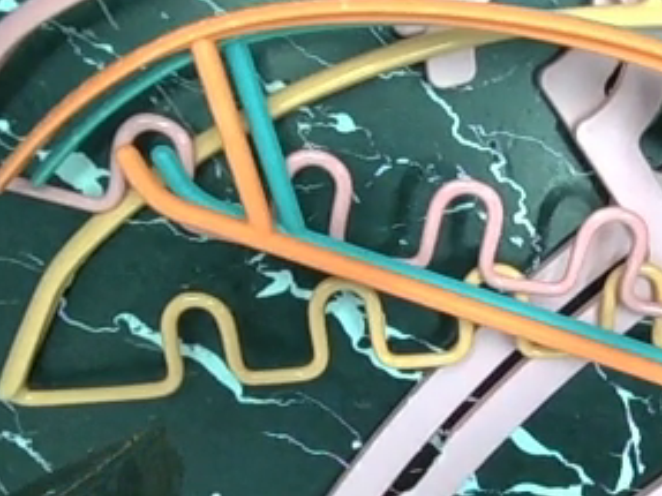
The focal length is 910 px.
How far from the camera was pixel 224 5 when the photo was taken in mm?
290

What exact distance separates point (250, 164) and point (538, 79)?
0.099 meters

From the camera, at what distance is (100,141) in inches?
11.79

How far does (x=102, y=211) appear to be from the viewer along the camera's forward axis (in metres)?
0.287

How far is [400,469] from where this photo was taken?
314 millimetres

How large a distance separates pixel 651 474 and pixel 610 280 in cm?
8.5

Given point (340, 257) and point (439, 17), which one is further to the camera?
point (340, 257)

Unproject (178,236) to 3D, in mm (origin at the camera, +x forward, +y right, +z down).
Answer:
(305, -49, -3)

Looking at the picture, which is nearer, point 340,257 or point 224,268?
point 340,257

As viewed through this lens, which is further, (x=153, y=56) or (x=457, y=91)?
(x=457, y=91)

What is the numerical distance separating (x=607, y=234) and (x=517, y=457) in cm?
8.9

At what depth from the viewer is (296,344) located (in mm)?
312

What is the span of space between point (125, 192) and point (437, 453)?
0.137m

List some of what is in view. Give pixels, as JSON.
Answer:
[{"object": "teal hanger", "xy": [259, 128]}, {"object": "orange hanger", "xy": [487, 24]}, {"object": "yellow wavy-barred hanger", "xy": [273, 374]}]

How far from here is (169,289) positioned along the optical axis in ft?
1.014

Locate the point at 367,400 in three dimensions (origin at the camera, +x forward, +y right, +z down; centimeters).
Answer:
(31.6, 1.3, 5.4)

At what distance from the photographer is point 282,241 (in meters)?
0.267

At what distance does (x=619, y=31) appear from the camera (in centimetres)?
23.9
